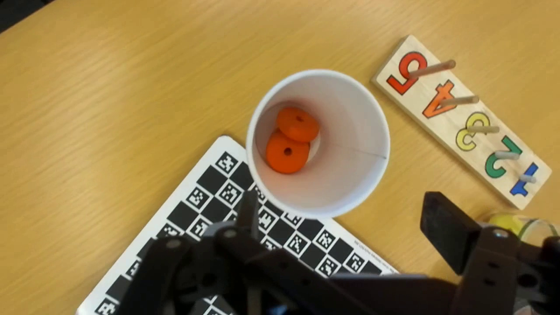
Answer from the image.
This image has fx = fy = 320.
Hey, quick question: would the numbered board at column 418, row 93 be narrow enough for the gripper if the fingers open to 40 millimeters?
=> No
Which way, left or right, should the numbered board at column 418, row 93 be dragged across the image to reach the white cup at column 317, row 193?
=> left
Horizontally in the photo, is the path from the checkered board at column 203, row 200 to the numbered board at column 418, row 93 to the right or to the left?
=> right
Relative to where the numbered board at column 418, row 93 is in the frame, is the white cup at column 317, row 193 up or down?
=> down
Given the checkered board at column 203, row 200, is the numbered board at column 418, row 93 down or up from it in the picture?
=> up
